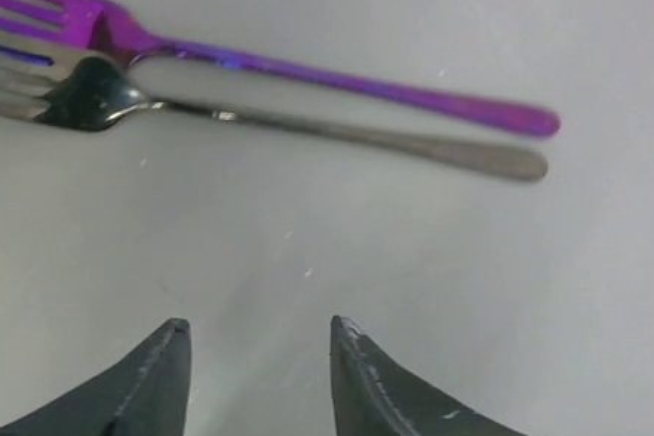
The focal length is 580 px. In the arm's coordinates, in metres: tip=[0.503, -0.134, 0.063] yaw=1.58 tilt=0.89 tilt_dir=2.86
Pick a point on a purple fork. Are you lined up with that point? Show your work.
Purple fork: at (89, 22)
Going straight down, the gripper lands at: (217, 312)
Error right in the picture ≈ -0.039 m
Error up in the picture ≈ 0.087 m
Picture right, in the arm's axes = (cos(yaw), sin(yaw)) = (cos(1.58), sin(1.58)) = (-0.009, 1.000)
Picture up, in the arm's axes = (-sin(yaw), cos(yaw)) = (-1.000, -0.009)
Move = error right · picture right + error up · picture up = -0.039 · (-0.009, 1.000) + 0.087 · (-1.000, -0.009) = (-0.087, -0.040) m
New position = tip + move = (0.503, -0.134) + (-0.087, -0.040) = (0.416, -0.174) m
Length of the move = √((-0.087)² + (-0.040)²) = 0.096 m
Lined up (within 0.02 m)? 0.096 ≥ 0.02, so no
